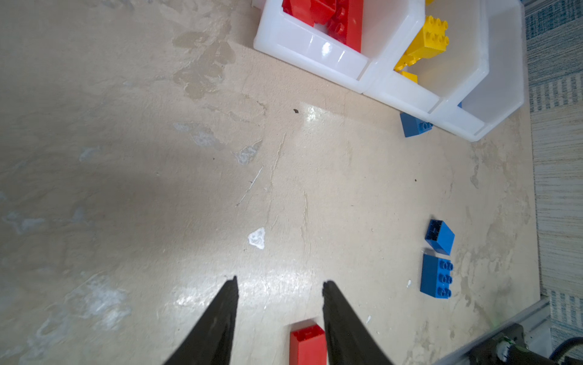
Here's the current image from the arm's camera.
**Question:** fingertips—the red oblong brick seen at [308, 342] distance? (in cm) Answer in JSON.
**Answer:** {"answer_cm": 12.3}

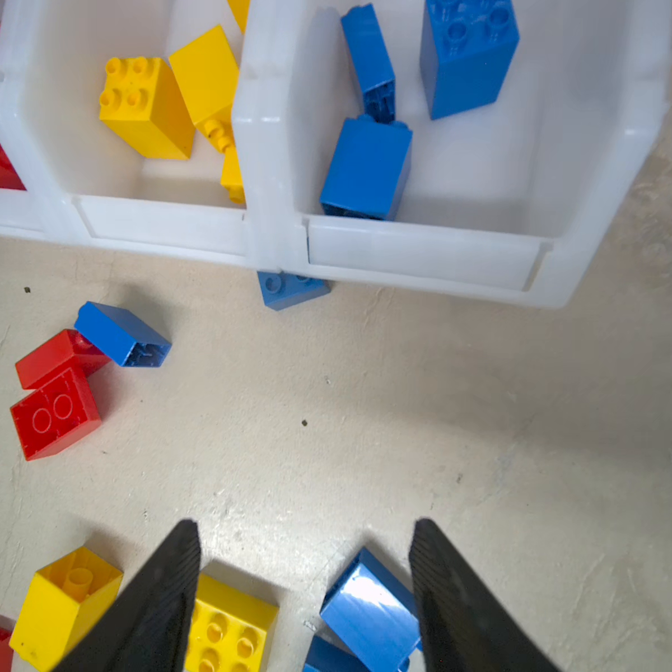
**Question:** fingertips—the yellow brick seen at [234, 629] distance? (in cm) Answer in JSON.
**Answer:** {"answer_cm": 12.5}

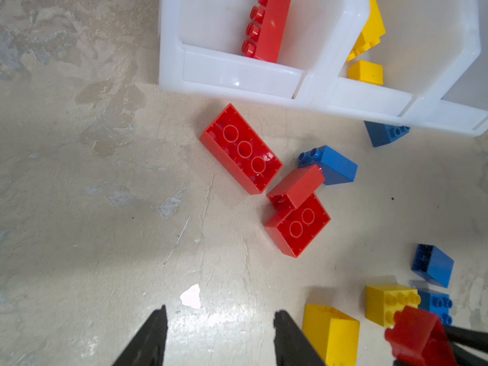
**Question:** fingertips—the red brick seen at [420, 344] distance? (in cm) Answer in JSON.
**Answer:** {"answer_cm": 14.3}

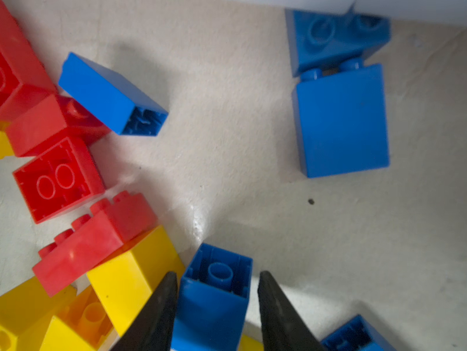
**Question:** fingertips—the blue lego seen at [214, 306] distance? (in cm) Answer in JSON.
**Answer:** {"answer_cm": 0.9}

